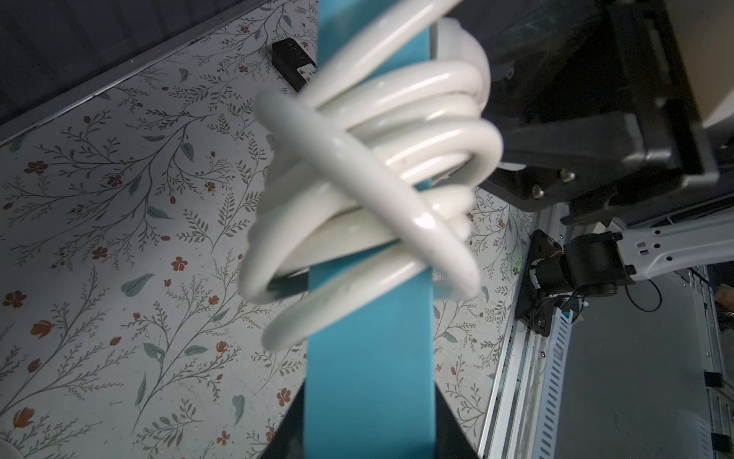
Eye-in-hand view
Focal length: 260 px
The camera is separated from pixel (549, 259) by 466 millimeters.
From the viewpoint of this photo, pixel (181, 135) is 374 millimeters away.
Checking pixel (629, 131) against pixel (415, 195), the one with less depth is pixel (415, 195).
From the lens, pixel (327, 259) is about 62 millimeters away.
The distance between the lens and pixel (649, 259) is 343 millimeters.
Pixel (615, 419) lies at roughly 453 millimeters from the camera.
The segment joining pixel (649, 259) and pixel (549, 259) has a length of 132 millimeters.
